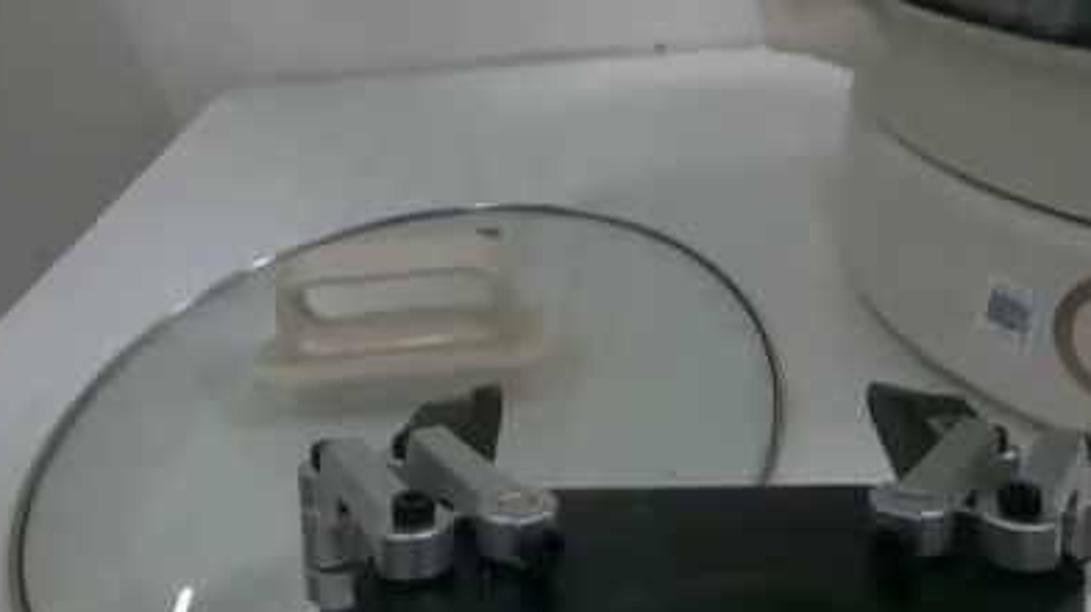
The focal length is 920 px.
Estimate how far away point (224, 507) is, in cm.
33.2
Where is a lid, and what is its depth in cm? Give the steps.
Location: (182, 471)
Opposite edges: (15, 527), (744, 295)
Size in pixels = sqrt((744 - 15)^2 + (527 - 295)^2) = 765 px
Actual size: about 29.8 cm
Distance = focal length * actual size / size in pixels = 920 * 29.8 / 765 = 35.8 cm
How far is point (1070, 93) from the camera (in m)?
0.26
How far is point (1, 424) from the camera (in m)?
0.39
